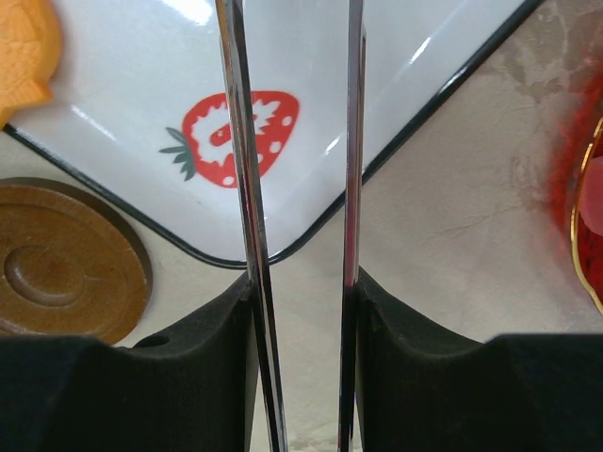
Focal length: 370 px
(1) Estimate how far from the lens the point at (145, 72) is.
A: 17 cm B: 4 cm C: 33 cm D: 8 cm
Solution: A
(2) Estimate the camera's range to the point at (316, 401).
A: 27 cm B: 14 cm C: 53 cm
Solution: A
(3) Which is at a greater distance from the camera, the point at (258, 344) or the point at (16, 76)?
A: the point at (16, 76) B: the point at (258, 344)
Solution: A
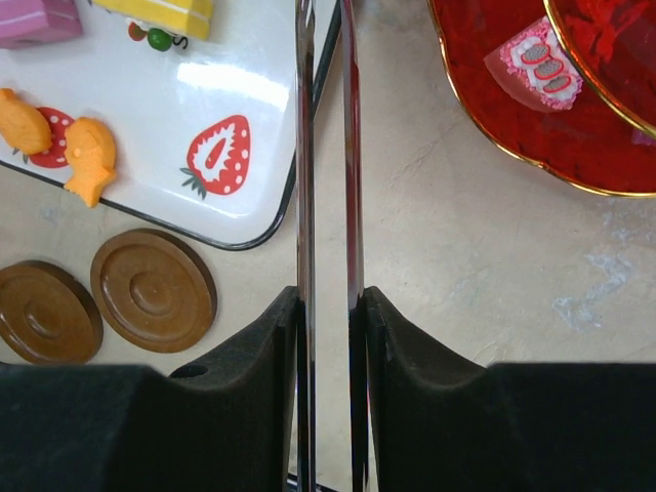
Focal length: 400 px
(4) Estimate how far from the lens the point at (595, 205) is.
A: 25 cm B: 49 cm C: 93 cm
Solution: A
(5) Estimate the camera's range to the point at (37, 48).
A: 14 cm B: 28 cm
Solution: B
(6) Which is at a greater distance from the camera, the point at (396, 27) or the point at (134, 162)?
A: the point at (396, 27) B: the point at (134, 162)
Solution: B
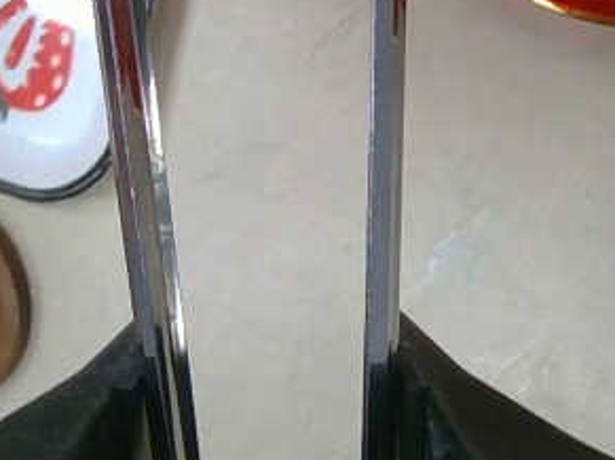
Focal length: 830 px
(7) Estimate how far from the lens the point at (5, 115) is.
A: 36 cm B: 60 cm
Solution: A
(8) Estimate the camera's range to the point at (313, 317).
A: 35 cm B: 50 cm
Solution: A
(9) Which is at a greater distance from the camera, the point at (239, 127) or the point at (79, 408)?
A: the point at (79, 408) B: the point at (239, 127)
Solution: B
